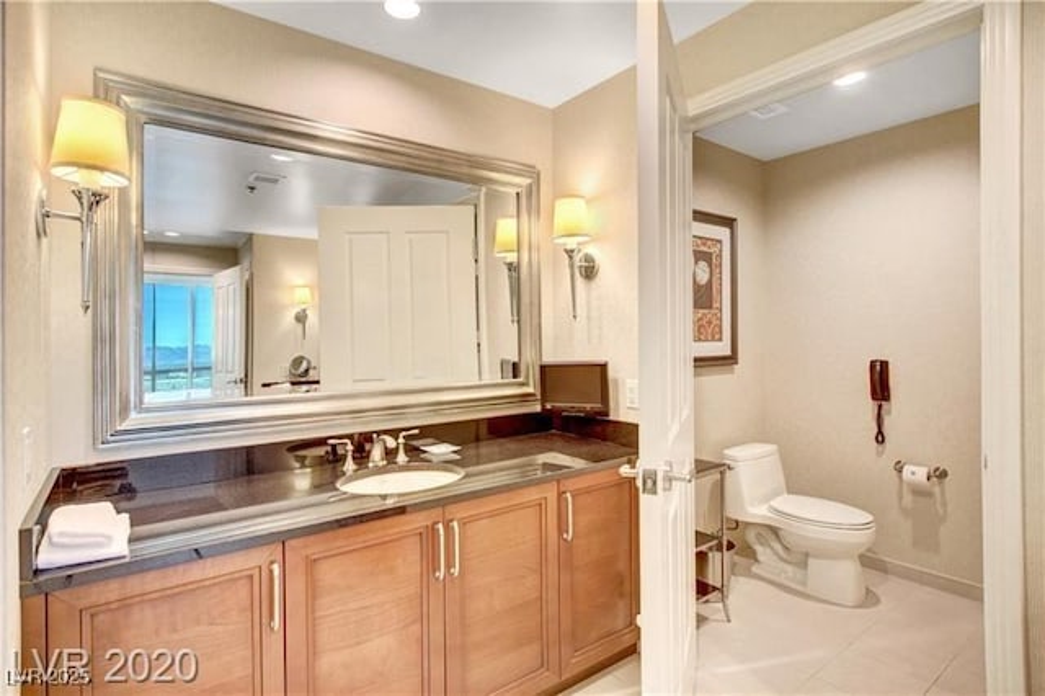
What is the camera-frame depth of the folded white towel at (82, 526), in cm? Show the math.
Edges: (45, 530), (129, 522)
Real size across the view ≈ 18.4 cm
Apparent size = √((129 - 45)² + (530 - 522)²) = 84 px
Focal length ≈ 530 px
Depth = focal length · real size / apparent size = 530 · 18.4 / 84 = 116.1 cm
